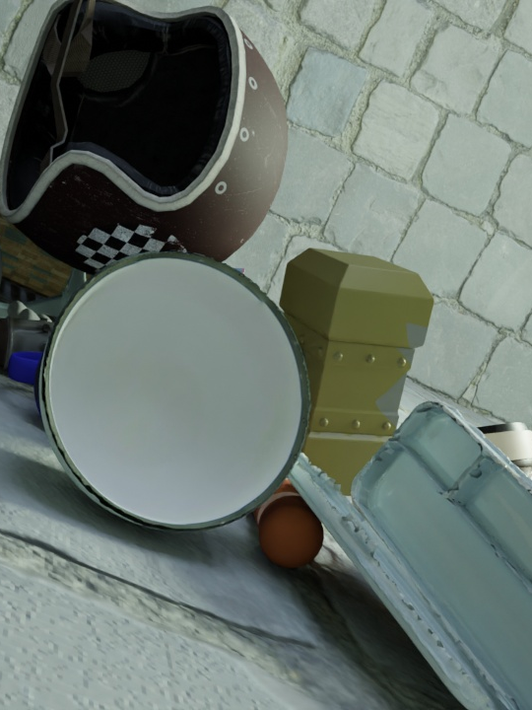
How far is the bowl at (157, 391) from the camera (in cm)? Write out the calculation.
Opposite edges: (173, 252), (173, 530)
Actual size ~ 15.8 cm
Size in pixels = 530 - 252 = 278 px
Focal length ~ 900 px
Distance = focal length * actual size / size in pixels = 900 * 15.8 / 278 = 51.2 cm
